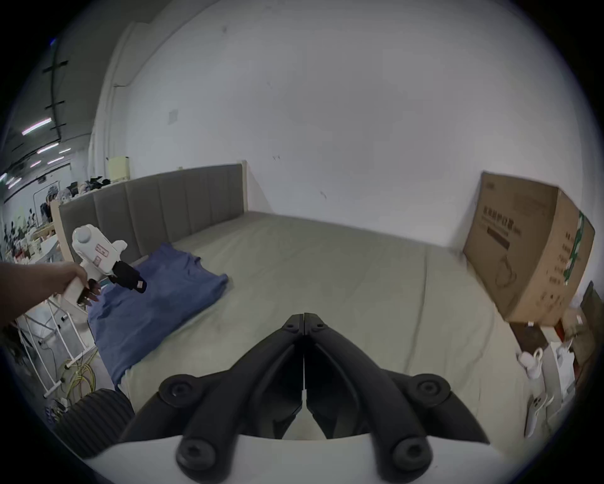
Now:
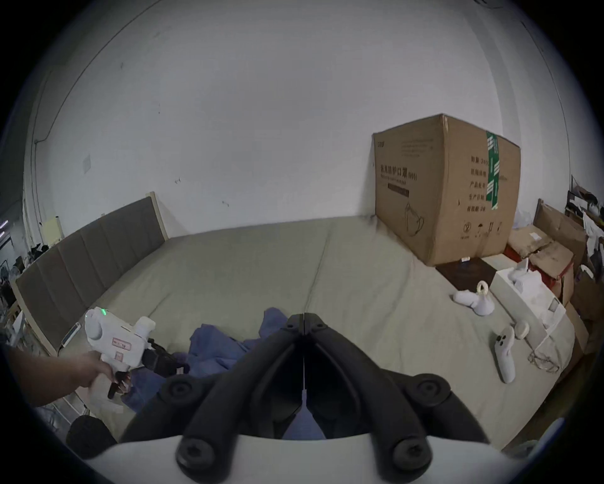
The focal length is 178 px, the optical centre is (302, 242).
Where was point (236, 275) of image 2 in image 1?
[339, 278]
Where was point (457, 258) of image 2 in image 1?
[526, 320]
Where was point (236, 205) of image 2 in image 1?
[334, 200]
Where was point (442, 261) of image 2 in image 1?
[517, 319]
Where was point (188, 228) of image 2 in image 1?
[273, 207]
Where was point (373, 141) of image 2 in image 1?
[482, 179]
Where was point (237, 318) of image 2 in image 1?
[347, 331]
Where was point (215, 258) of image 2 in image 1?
[309, 250]
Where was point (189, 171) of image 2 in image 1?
[292, 151]
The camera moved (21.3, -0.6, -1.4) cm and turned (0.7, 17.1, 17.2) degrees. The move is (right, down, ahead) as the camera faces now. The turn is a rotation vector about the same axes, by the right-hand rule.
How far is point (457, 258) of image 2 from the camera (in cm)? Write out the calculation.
Same point in image 1: (526, 320)
Lens distortion: too large to triangulate
Estimated depth ≈ 49.5 cm
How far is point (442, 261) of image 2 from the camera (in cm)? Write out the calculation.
Same point in image 1: (517, 319)
Lens distortion: too large to triangulate
Estimated depth ≈ 50.4 cm
